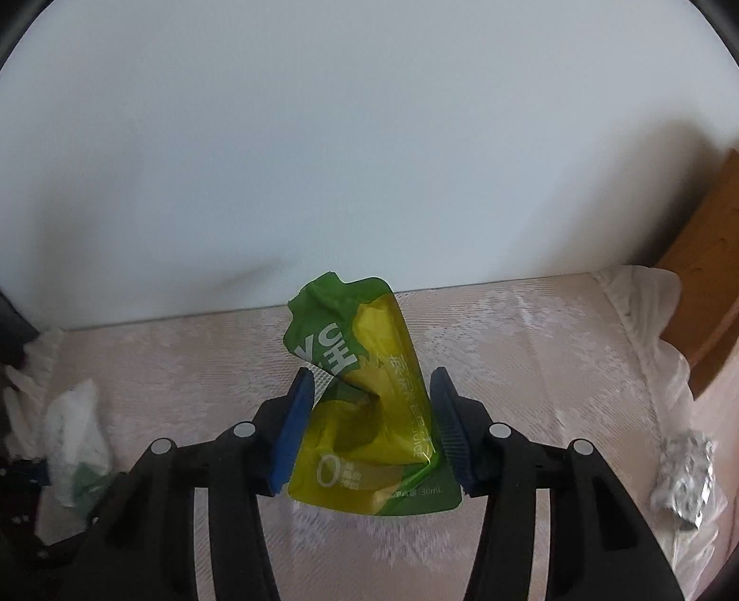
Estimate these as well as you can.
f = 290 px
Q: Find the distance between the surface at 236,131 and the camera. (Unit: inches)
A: 4.5
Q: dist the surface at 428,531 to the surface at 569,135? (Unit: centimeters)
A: 22.8
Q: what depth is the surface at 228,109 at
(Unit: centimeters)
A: 10.4
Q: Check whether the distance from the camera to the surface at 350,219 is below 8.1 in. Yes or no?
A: Yes.
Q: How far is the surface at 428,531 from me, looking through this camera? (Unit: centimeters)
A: 10.9
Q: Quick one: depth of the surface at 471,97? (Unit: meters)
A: 0.110
